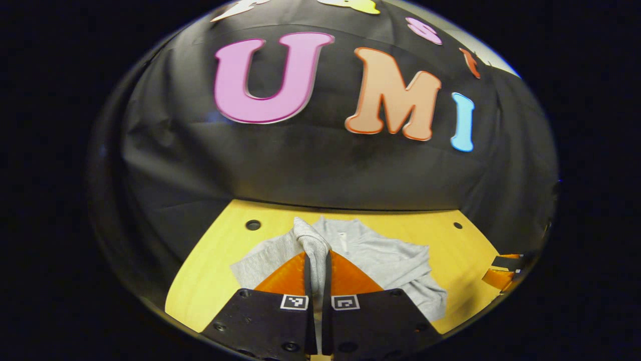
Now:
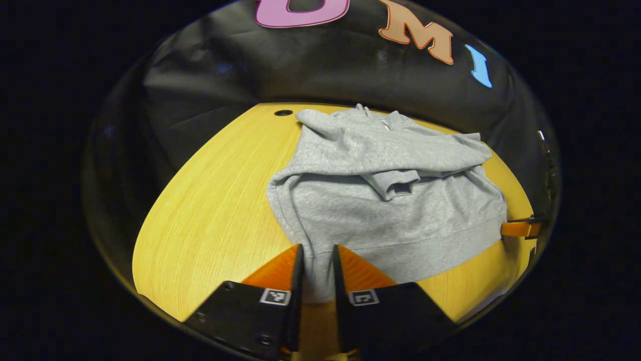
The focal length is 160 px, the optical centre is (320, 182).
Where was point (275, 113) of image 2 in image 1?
[248, 222]
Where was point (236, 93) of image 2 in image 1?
[209, 188]
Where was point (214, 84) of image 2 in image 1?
[189, 179]
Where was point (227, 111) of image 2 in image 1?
[204, 205]
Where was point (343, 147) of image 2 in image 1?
hidden
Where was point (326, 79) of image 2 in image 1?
[291, 188]
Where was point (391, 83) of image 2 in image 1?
[357, 186]
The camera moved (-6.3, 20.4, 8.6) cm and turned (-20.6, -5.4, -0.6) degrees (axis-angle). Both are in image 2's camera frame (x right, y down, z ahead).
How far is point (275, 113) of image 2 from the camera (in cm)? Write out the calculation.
Same point in image 1: (248, 222)
Lens distortion: too large to triangulate
Depth ~ 41.5 cm
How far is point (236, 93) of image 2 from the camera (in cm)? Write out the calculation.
Same point in image 1: (209, 188)
Lens distortion: too large to triangulate
Depth ~ 42.9 cm
